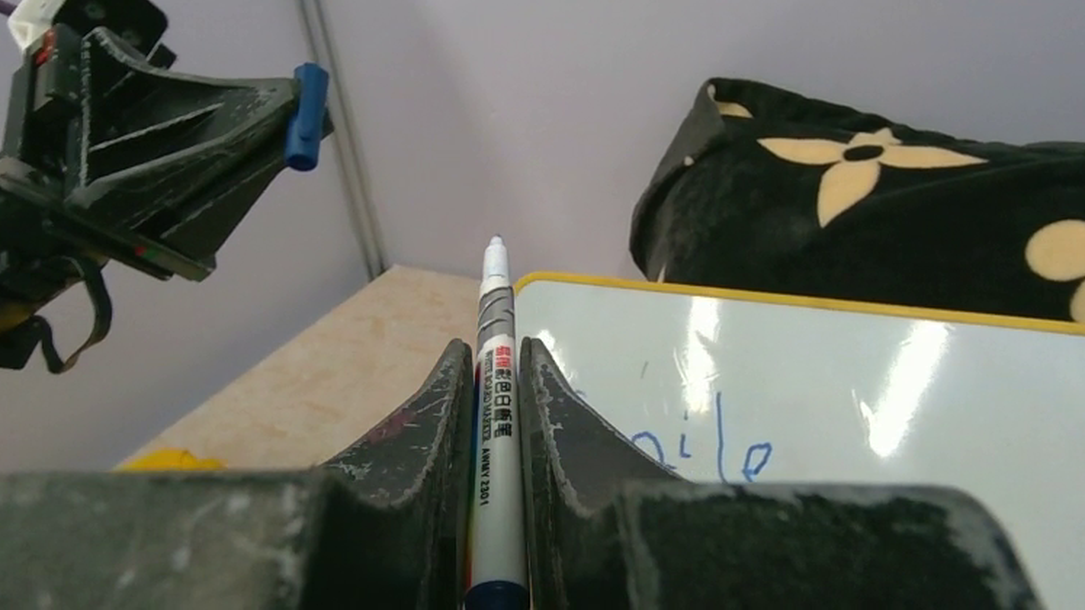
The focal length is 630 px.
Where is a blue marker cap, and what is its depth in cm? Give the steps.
Pixel: (302, 144)
Edge pixels: (299, 170), (314, 64)
Size in the image = sqrt((314 - 299)**2 + (170 - 64)**2) = 107 px
Actual size ~ 3.7 cm
Depth = focal length * actual size / size in the image = 630 * 3.7 / 107 = 21.8 cm
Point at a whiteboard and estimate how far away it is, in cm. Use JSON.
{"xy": [764, 388], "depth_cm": 37.3}
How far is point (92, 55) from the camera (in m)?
0.247
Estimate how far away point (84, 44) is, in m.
0.252
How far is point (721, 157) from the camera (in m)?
0.598
